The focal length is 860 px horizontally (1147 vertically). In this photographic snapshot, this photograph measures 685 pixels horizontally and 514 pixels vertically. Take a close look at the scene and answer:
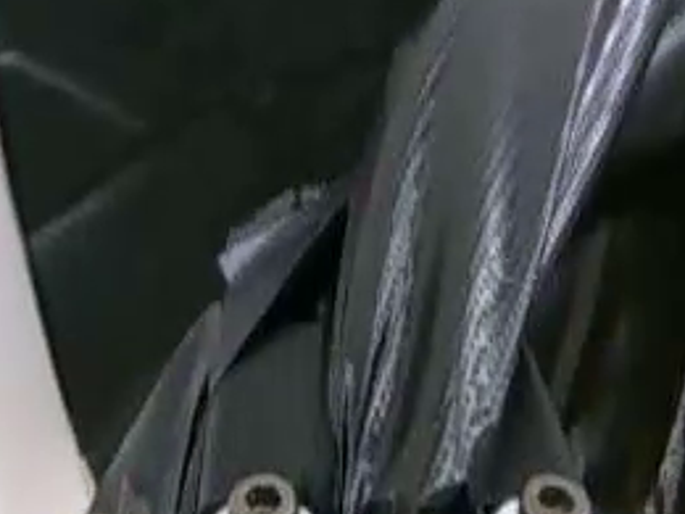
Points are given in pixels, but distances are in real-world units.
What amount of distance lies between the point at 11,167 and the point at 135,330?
89mm

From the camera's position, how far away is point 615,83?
12.3 cm

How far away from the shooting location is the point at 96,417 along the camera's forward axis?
16.39 inches

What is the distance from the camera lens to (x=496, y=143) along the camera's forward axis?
116 mm

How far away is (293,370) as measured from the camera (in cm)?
11.5

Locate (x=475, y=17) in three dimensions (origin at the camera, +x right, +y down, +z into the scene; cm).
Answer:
(1.9, -2.6, 12.7)

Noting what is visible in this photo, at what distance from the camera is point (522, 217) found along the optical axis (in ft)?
0.369

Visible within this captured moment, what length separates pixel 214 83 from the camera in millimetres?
420

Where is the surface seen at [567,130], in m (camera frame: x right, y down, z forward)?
(0.030, -0.013, 0.117)

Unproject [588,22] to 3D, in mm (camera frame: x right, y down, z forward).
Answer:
(34, -24, 123)

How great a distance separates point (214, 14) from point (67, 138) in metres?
0.085

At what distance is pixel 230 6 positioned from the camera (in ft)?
1.359

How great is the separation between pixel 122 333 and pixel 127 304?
0.012 meters

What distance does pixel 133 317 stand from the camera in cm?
41.9

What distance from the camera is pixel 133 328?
42.0cm

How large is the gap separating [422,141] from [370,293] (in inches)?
0.74
